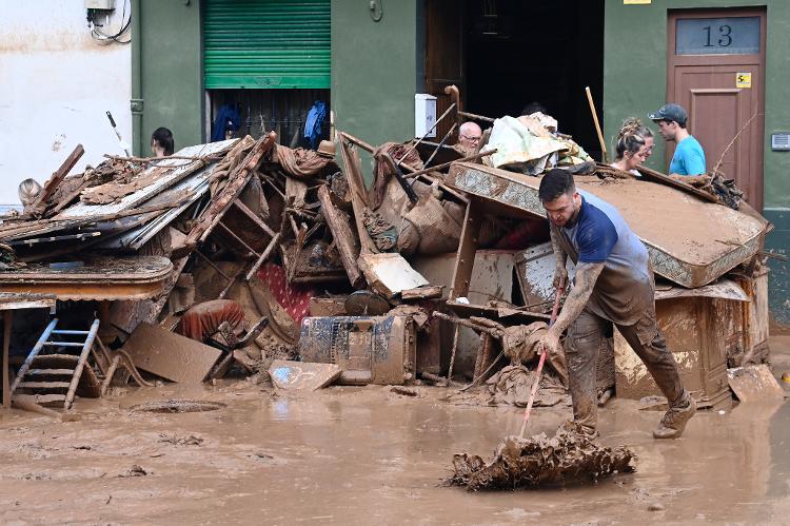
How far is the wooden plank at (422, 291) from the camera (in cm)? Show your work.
Endpoints: (401, 293), (443, 291)
Physical size ≈ 35.8 cm
Apparent size = √((443 − 401)² + (293 − 291)²) = 42 px
Focal length ≈ 1240 px
Depth = focal length × physical size ÷ apparent size = 1240 × 35.8 ÷ 42 = 1057.0 cm
